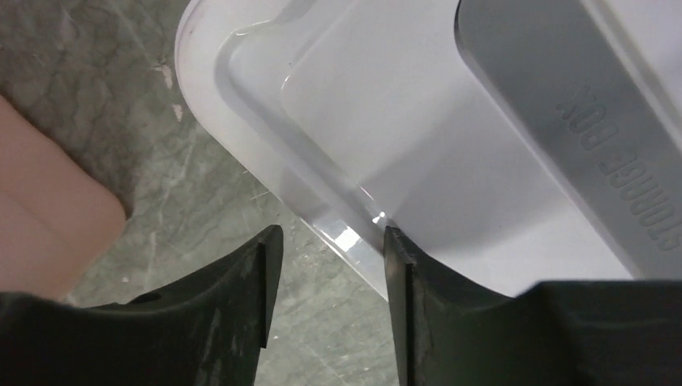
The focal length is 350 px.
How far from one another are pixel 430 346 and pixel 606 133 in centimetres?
11.4

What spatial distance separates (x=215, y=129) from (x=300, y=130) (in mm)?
36

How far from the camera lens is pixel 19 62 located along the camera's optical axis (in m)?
0.156

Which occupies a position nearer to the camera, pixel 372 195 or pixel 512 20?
pixel 512 20

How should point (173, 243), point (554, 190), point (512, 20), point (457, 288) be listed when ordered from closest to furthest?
point (457, 288)
point (512, 20)
point (554, 190)
point (173, 243)

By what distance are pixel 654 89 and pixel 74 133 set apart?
0.793 feet

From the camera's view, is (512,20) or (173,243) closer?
(512,20)

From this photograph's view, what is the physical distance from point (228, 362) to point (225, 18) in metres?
0.112

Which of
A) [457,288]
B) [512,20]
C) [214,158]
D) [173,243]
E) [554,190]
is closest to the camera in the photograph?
[457,288]

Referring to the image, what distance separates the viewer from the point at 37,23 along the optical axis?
14.7cm

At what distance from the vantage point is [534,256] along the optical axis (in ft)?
0.501

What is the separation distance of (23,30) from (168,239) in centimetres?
11.0

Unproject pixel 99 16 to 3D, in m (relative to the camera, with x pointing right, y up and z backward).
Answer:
(-0.097, 0.071, -0.141)

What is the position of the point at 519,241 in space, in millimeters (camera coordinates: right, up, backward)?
(78, -21, -151)

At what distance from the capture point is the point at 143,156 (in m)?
0.168

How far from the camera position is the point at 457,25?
0.394 ft

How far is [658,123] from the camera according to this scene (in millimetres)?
123

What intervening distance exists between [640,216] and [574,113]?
53 millimetres

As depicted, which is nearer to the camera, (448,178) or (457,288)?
(457,288)

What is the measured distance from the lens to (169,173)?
169 millimetres

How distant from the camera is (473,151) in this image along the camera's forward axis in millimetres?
138

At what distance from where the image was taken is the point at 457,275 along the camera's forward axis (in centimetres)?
9.1

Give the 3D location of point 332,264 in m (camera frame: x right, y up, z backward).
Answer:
(-0.004, -0.036, -0.177)
